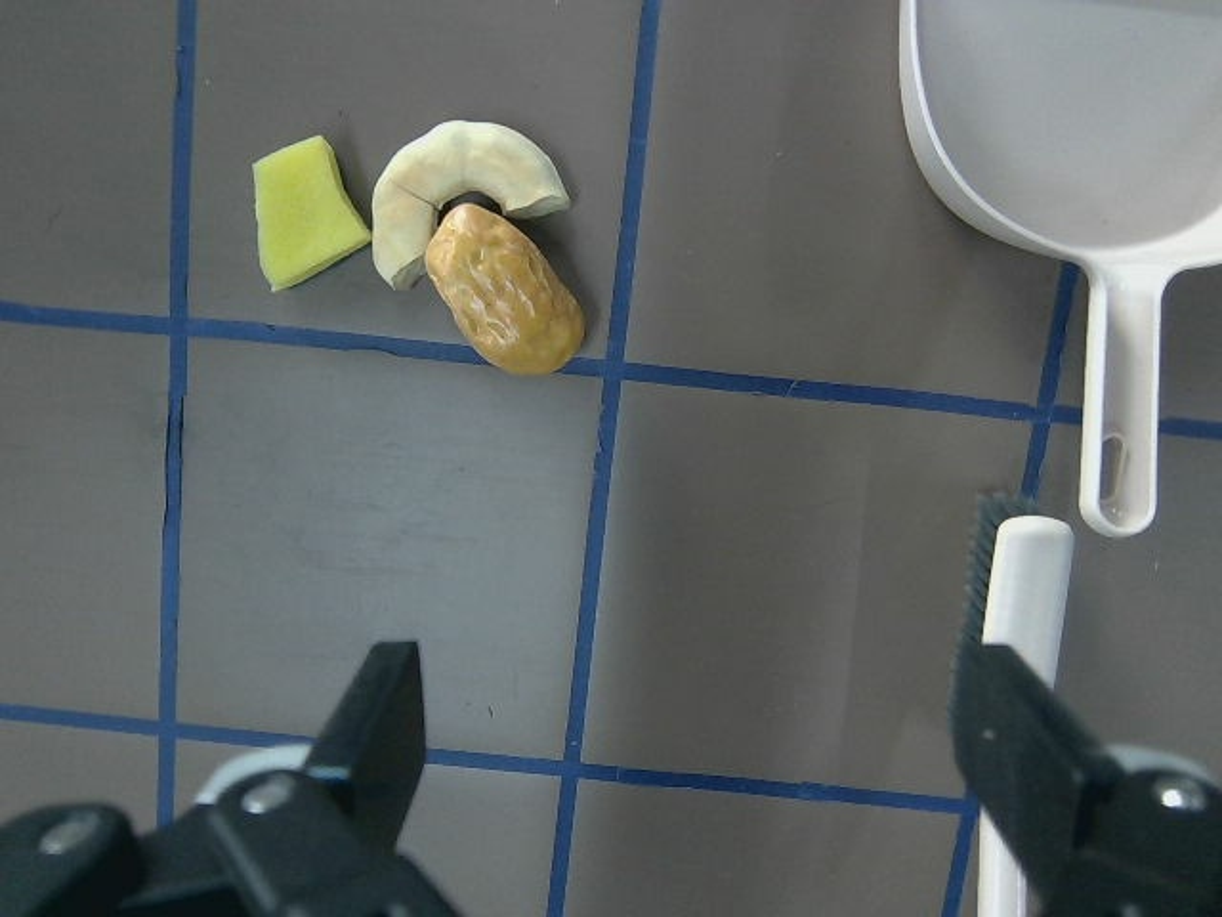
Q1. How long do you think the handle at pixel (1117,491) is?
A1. approx. 5.0 inches

